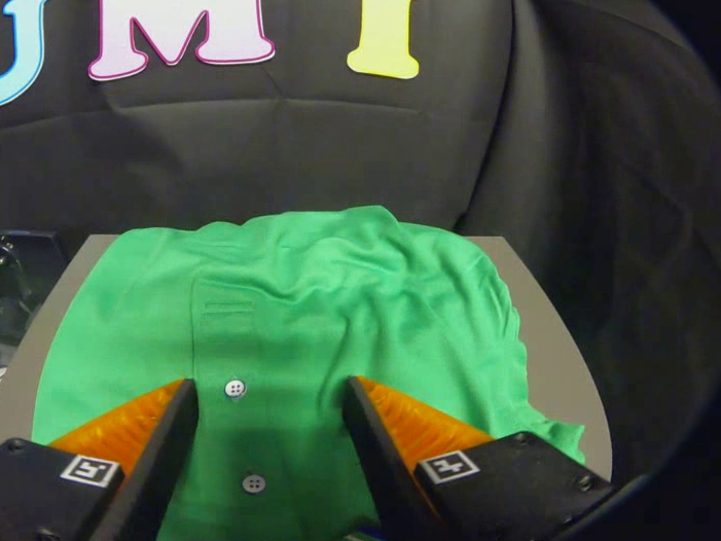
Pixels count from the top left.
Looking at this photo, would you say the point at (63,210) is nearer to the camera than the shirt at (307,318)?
no
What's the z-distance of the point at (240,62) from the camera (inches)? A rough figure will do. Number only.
19
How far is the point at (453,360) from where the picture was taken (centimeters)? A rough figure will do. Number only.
16
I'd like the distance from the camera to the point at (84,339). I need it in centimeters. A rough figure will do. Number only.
13
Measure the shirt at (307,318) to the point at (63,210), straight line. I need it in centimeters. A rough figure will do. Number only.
73
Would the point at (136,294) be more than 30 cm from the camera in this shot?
no
